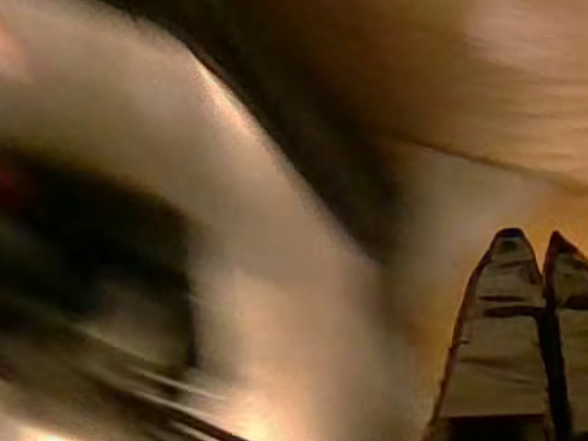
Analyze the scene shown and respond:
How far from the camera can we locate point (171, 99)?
0.51 metres

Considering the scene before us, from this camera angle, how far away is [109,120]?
52.9 cm

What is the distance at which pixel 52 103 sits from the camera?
1.747 ft

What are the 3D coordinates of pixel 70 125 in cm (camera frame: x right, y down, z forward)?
(-12.2, -5.1, 53.7)

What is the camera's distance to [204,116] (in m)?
0.51

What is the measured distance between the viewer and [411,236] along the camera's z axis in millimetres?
790

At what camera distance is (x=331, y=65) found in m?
0.75

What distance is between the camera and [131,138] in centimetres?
52.9

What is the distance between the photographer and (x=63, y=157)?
551 mm

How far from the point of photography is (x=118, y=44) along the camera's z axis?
504 mm
